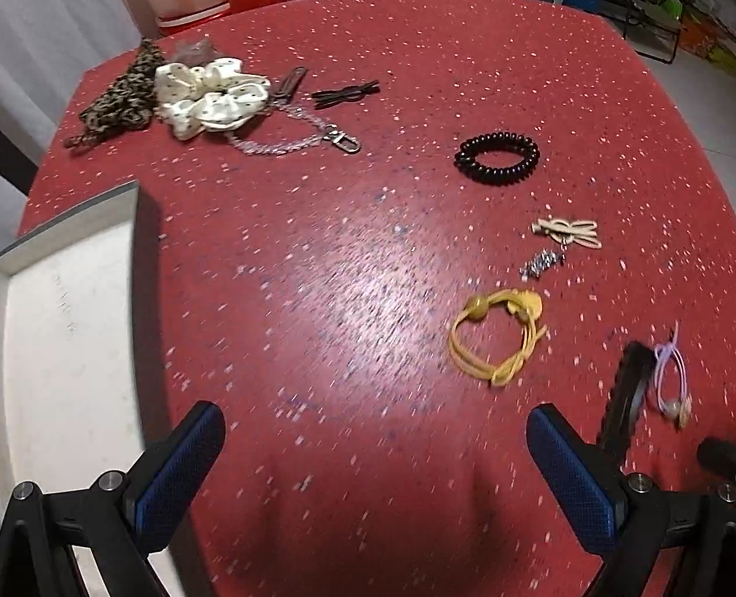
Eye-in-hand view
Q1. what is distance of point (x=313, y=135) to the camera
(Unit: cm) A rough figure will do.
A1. Approx. 25 centimeters.

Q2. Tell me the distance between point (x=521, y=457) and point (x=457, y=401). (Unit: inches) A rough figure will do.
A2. Approx. 2 inches.

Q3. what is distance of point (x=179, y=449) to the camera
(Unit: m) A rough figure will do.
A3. Approx. 0.08 meters.

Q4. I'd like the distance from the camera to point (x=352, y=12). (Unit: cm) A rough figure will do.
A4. Approx. 31 centimeters.

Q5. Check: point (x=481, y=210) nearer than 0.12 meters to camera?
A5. Nope.

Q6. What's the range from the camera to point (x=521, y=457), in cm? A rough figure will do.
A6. Approx. 18 centimeters.

